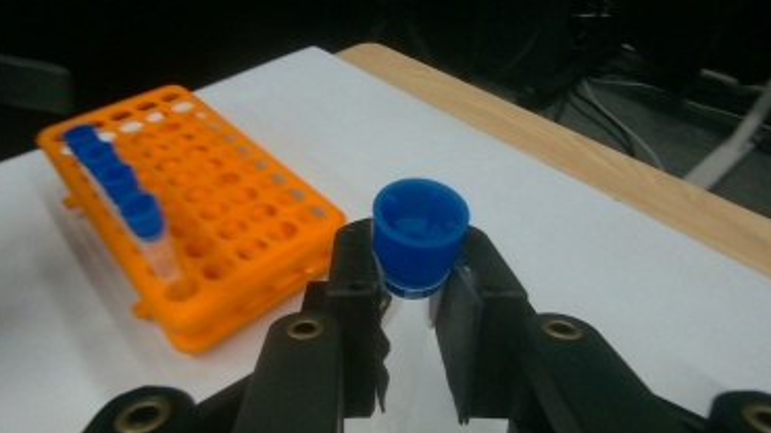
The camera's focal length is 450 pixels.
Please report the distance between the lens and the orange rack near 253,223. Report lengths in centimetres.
roughly 28.3 centimetres
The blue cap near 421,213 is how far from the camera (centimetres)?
roughly 7.1 centimetres
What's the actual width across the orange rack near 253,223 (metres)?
roughly 0.122 metres
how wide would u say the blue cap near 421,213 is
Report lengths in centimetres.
roughly 1.3 centimetres
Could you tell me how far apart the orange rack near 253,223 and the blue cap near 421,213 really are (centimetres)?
roughly 22.5 centimetres
